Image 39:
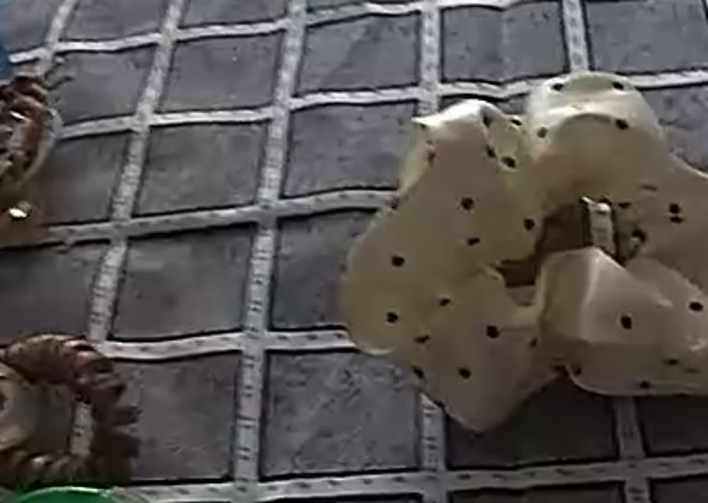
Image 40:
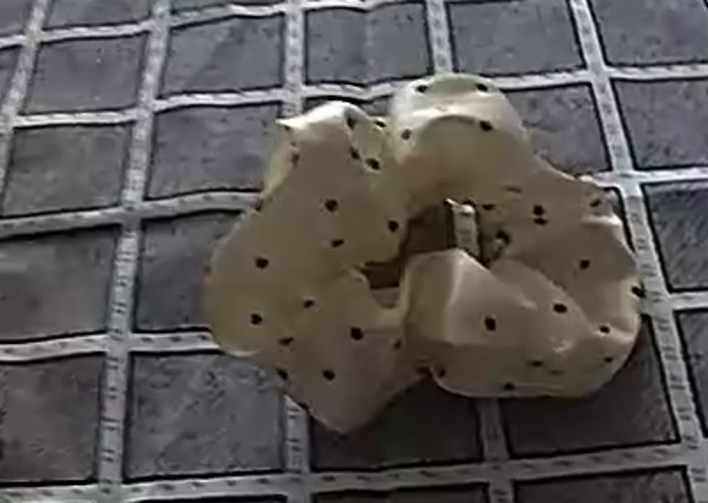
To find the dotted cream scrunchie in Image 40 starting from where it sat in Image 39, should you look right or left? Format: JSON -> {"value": "left"}
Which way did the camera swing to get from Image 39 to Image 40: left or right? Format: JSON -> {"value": "right"}
